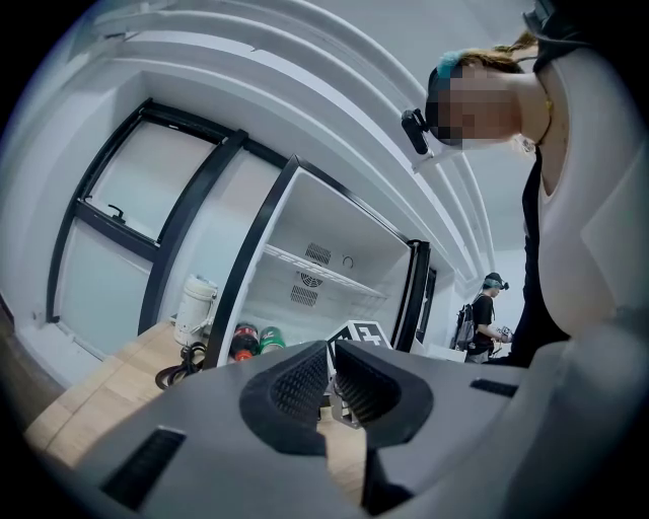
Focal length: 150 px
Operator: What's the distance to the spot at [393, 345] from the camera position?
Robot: 34.9 cm
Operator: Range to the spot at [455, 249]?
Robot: 158.6 cm
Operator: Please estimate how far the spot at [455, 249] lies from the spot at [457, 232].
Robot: 38.2 cm
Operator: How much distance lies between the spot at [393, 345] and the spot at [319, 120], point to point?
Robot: 120.3 cm
